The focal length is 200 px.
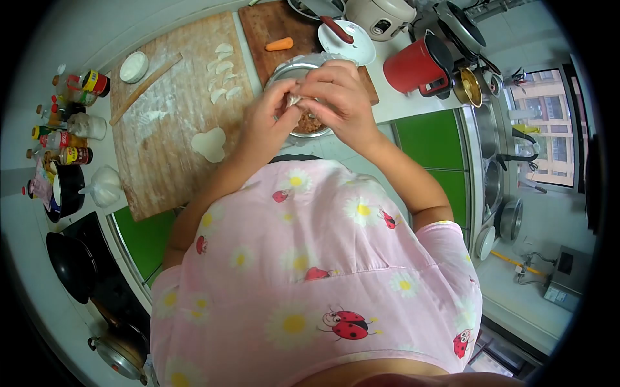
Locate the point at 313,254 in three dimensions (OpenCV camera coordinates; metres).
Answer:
(0.016, 0.078, 0.209)

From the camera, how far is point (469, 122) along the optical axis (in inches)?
26.35

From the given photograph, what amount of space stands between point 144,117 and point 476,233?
1.540 m

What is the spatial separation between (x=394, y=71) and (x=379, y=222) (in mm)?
571

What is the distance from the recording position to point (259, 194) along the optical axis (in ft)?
0.921

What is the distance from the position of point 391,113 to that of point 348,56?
240 mm

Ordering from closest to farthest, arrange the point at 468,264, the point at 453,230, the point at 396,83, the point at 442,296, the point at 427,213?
the point at 442,296
the point at 468,264
the point at 453,230
the point at 427,213
the point at 396,83

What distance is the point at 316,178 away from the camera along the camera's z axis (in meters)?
0.340

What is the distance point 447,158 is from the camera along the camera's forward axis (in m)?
1.930

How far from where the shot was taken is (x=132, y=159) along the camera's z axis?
43.1 cm

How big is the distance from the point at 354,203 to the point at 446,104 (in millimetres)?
786

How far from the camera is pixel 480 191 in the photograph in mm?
707

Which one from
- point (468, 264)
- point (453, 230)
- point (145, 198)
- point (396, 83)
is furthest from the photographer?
point (396, 83)

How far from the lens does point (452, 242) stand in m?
0.213

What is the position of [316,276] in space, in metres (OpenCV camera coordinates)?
(0.018, 0.093, 0.184)

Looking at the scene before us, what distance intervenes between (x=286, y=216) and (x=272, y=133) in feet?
0.379

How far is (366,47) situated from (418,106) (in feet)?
0.954

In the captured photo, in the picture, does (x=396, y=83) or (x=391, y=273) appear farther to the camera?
(x=396, y=83)

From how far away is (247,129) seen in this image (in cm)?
22.5

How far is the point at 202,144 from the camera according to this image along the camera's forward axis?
0.472 m

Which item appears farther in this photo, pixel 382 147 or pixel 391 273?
pixel 382 147

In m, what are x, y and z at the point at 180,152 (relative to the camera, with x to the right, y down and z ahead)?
(-0.321, -0.087, 0.466)

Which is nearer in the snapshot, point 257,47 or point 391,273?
point 391,273
